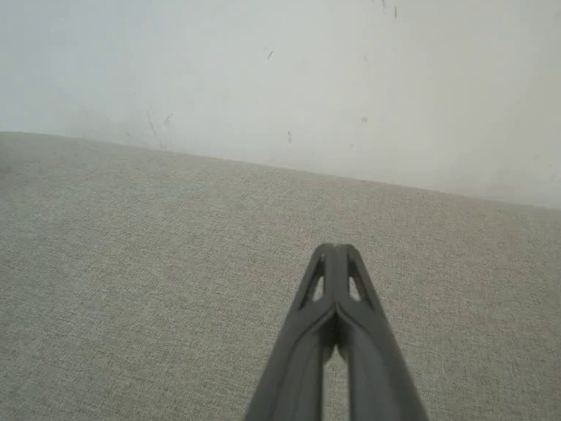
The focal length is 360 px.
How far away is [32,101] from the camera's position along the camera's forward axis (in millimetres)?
764

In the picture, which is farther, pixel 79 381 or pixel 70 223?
pixel 70 223

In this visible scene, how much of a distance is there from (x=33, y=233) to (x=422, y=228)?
37.7cm

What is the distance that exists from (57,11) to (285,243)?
58.8 cm

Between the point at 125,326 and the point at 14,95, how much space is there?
2.345 feet

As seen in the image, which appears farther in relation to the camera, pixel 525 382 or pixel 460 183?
pixel 460 183

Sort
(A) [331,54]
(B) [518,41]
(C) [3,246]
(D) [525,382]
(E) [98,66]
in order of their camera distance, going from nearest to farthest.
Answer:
(D) [525,382], (C) [3,246], (B) [518,41], (A) [331,54], (E) [98,66]

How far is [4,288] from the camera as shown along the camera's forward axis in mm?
311

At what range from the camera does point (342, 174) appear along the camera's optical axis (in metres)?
0.618

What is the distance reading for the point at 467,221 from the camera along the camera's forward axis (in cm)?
38.3

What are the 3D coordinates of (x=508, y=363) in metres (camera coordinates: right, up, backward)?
(0.162, -0.110, -0.235)

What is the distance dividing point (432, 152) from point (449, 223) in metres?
0.201

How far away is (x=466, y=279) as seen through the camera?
0.993 feet

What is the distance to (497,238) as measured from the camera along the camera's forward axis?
1.170 ft

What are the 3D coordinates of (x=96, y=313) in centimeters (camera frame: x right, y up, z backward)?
(-13.4, -7.6, -28.6)

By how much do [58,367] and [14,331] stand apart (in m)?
0.052

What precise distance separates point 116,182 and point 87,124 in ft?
1.237

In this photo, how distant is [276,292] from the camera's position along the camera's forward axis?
11.52 inches

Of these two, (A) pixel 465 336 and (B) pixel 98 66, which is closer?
(A) pixel 465 336

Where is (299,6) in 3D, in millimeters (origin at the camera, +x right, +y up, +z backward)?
(25, 281, -494)

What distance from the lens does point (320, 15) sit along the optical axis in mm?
490

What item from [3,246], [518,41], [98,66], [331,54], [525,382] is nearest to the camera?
[525,382]

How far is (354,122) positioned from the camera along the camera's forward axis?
0.559m
